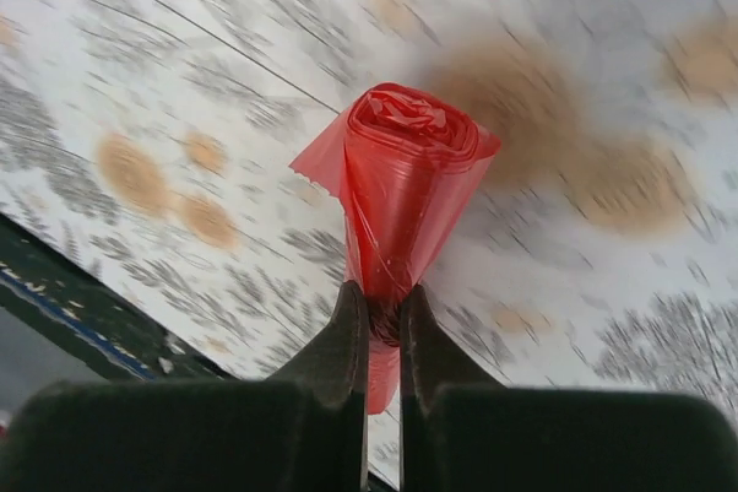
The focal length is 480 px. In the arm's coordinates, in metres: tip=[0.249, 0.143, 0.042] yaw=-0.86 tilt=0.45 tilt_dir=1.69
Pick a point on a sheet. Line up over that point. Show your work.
Sheet: at (175, 63)
Where the gripper would land: (424, 235)
Gap right in the image ≈ -0.096 m
Gap up in the image ≈ 0.052 m
Image right, in the arm's axes = (cos(yaw), sin(yaw)) = (cos(-0.86), sin(-0.86)) = (0.652, -0.758)
Image up, in the arm's axes = (-sin(yaw), cos(yaw)) = (0.758, 0.652)
Move = gap right * image right + gap up * image up = -0.096 * (0.652, -0.758) + 0.052 * (0.758, 0.652) = (-0.023, 0.107) m
Target = tip + move = (0.249, 0.143) + (-0.023, 0.107) = (0.226, 0.250) m
Length of the move = sqrt((-0.023)^2 + 0.107^2) = 0.109 m
Lined up already (within 0.02 m)? 0.109 >= 0.02, so no
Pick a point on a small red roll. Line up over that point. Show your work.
Small red roll: at (405, 160)
Where the gripper would land: (424, 235)
Gap right in the image ≈ 0.010 m, after correcting for the viewing angle (in raw pixels, the point is left of the landing spot)
Gap up in the image ≈ 0.055 m
Image right, in the arm's axes = (cos(yaw), sin(yaw)) = (cos(-0.86), sin(-0.86)) = (0.652, -0.758)
Image up, in the arm's axes = (-sin(yaw), cos(yaw)) = (0.758, 0.652)
Move = gap right * image right + gap up * image up = 0.010 * (0.652, -0.758) + 0.055 * (0.758, 0.652) = (0.048, 0.028) m
Target = tip + move = (0.249, 0.143) + (0.048, 0.028) = (0.297, 0.171) m
Length of the move = sqrt(0.048^2 + 0.028^2) = 0.056 m
Lined up already (within 0.02 m)? 0.056 >= 0.02, so no
